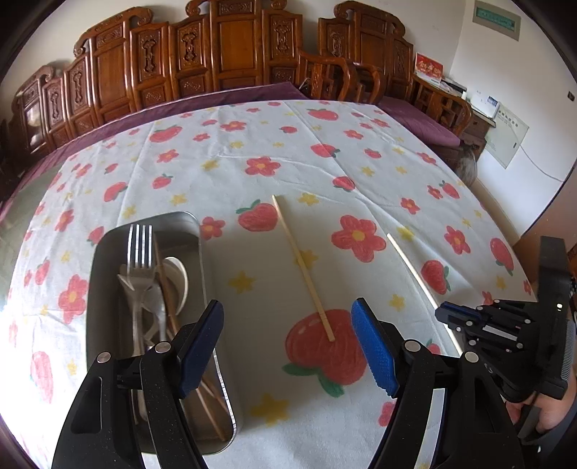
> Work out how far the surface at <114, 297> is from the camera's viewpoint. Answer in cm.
17.9 cm
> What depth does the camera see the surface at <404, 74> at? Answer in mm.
1001 mm
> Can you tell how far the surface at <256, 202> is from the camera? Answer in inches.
11.1 in
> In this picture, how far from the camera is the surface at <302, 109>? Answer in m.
0.490 m
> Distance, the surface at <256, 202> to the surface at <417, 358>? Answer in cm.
25.4 cm
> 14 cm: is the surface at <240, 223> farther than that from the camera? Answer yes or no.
yes
